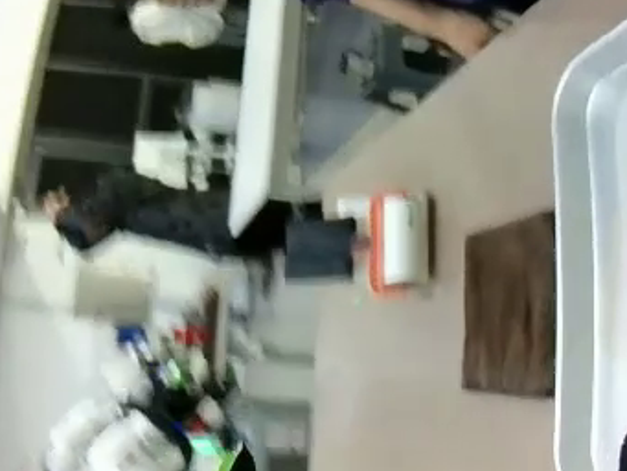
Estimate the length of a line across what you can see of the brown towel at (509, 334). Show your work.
Actual size ≈ 15.8 cm
Opposite edges: (509, 223), (509, 394)
Size in pixels = 394 − 223 = 171 px
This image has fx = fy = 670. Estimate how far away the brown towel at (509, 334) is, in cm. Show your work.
Distance = focal length × actual size / size in pixels = 670 × 15.8 / 171 = 61.9 cm
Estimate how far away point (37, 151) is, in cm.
621.2
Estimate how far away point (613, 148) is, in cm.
48.1
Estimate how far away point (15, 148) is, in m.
5.72
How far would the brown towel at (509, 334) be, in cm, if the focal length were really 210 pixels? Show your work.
Distance = focal length × actual size / size in pixels = 210 × 15.8 / 171 = 19.4 cm
